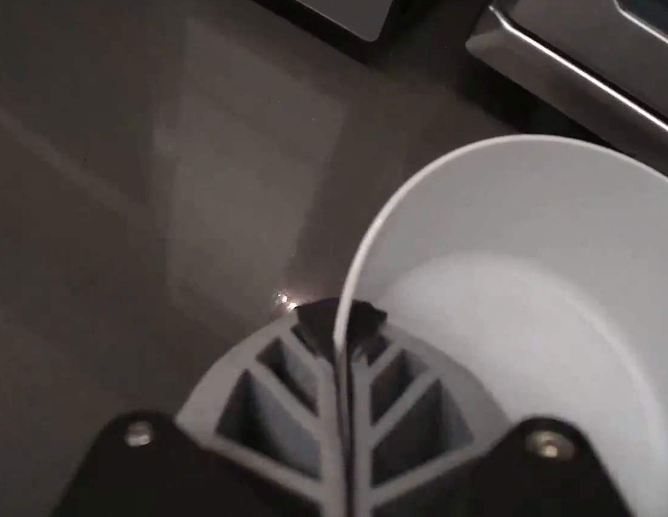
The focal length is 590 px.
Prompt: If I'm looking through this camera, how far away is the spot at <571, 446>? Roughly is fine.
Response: 0.07 m.

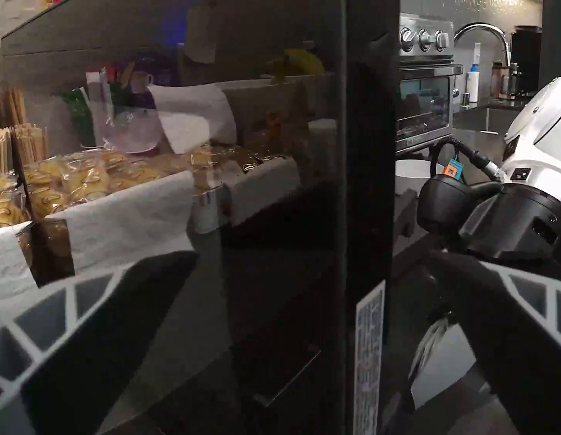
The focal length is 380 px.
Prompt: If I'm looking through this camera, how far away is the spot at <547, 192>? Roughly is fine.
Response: 0.24 m.

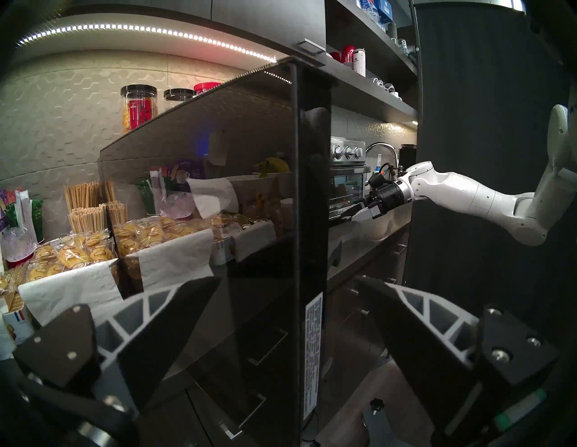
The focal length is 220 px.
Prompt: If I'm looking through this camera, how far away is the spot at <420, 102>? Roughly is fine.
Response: 0.74 m.

